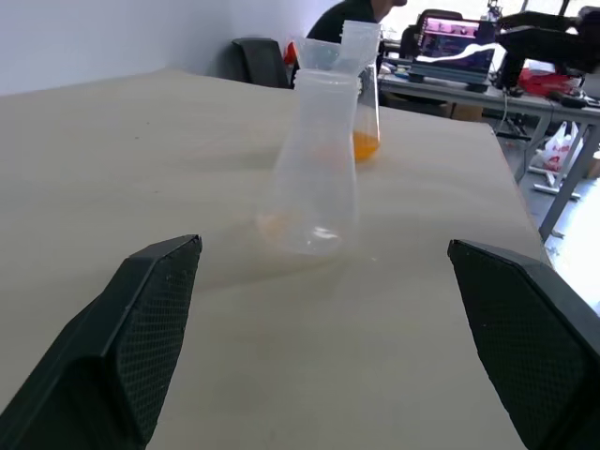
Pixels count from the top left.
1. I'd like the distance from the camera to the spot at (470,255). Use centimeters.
Along the camera's viewing axis, the spot at (470,255) is 9.4 cm out.
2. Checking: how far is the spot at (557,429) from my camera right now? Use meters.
The spot at (557,429) is at a depth of 0.063 m.
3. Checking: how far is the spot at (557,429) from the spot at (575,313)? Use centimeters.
The actual distance between the spot at (557,429) and the spot at (575,313) is close to 2.0 cm.
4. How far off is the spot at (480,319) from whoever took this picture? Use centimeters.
The distance between the lens and the spot at (480,319) is 8.7 cm.
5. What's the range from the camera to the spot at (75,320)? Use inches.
The spot at (75,320) sits 2.4 in from the camera.
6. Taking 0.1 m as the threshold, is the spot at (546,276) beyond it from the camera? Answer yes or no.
No
